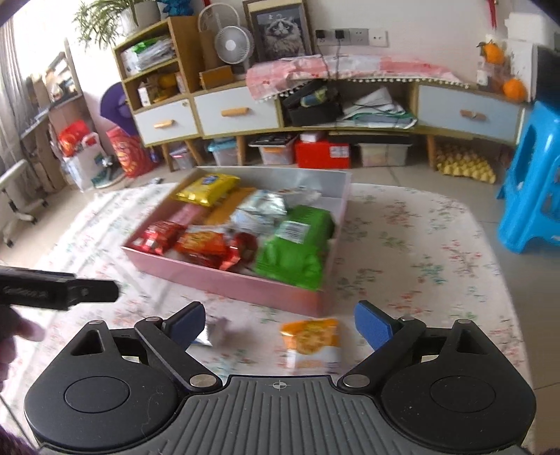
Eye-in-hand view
**Question:** Which way could the yellow pack at (208, 189) slide in the image and risk hitting the orange snack pack at (312, 343), right or left?
**Answer:** Right.

**Question:** A laser rangefinder at the camera fires one pulse that strikes both the orange snack pack at (312, 343) and the yellow pack at (208, 189). Does the reflection off the orange snack pack at (312, 343) come back earlier?
**Answer:** Yes.

**Question:** To swap the yellow pack at (208, 189) and the orange snack pack at (312, 343), which way should someone at the camera slide the yellow pack at (208, 189), right or left?
**Answer:** Right.

